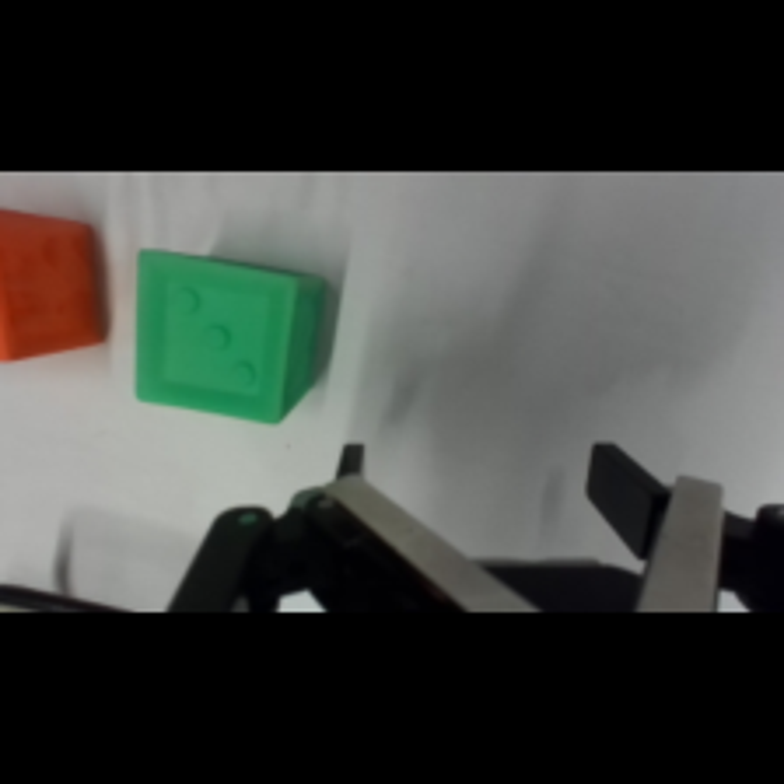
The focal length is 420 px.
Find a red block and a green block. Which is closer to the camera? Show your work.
Red block: at (50, 285), depth ≈ 16.7 cm
Green block: at (229, 334), depth ≈ 14.5 cm
Compare the depths: 14.5 < 16.7
Closer: green block
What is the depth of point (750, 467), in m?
0.20
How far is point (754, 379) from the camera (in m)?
0.19
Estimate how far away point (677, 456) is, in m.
0.20
